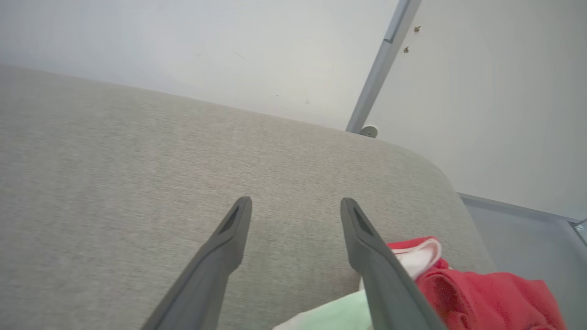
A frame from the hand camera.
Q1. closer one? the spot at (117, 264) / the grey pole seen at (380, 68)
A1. The spot at (117, 264).

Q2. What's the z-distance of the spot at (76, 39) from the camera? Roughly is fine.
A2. Around 42 cm.

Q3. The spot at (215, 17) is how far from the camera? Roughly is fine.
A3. Around 39 cm.

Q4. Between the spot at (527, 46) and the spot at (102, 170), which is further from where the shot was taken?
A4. The spot at (527, 46).

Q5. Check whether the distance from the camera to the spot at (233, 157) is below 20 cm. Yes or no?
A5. No.

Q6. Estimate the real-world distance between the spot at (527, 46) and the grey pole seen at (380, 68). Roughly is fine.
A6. Around 29 cm.

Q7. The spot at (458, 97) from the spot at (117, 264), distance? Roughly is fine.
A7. Around 64 cm.

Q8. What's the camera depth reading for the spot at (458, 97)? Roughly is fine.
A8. Around 50 cm.

